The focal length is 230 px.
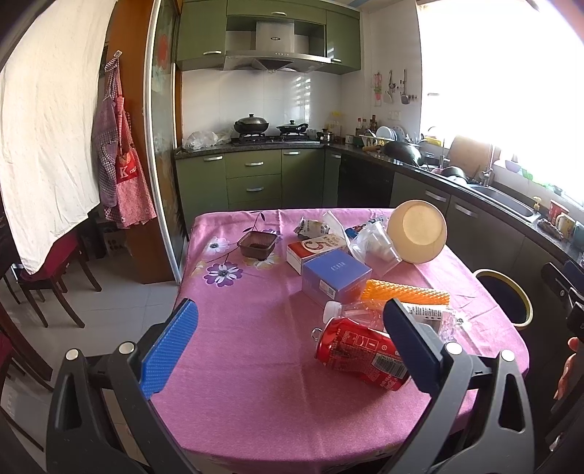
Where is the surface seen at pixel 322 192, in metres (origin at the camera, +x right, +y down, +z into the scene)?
(0.296, -0.430, 2.019)

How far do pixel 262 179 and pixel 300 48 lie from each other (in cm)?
154.5

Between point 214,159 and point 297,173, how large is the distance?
70.4 cm

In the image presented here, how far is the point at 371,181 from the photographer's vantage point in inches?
52.57

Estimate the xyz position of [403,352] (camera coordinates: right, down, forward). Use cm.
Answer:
(5.0, 5.0, 8.1)

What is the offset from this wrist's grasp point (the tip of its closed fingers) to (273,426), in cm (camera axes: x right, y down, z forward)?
(-1.6, 15.6, 3.9)

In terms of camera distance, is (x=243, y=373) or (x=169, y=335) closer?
(x=169, y=335)

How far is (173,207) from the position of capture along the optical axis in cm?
148.6

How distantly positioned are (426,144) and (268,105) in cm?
151.8

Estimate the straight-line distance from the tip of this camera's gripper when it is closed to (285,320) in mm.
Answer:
190

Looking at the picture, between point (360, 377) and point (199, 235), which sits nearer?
point (360, 377)

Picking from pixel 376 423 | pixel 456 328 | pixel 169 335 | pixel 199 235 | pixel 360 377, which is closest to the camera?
pixel 169 335

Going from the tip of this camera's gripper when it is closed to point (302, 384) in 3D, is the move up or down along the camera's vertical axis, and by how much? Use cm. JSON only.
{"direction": "down", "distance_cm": 13.0}

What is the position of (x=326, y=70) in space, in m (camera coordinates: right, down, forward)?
(0.386, -1.796, 1.876)

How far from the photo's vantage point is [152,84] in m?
0.90

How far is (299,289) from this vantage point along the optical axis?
361 mm

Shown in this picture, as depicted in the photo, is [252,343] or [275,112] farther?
[275,112]

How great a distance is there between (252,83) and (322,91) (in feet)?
2.48

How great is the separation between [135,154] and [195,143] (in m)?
0.82

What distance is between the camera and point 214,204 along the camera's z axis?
5.810ft

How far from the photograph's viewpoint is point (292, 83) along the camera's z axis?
192.4 centimetres

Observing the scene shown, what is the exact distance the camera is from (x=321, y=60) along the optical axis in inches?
58.91

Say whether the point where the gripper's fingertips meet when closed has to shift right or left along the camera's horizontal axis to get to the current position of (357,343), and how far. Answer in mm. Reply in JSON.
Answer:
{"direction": "right", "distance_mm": 67}

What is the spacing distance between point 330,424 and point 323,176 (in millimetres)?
1950

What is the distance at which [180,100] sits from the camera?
165.2cm

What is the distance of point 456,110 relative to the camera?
1069 mm

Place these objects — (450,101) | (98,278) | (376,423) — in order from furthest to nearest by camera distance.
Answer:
(98,278), (450,101), (376,423)
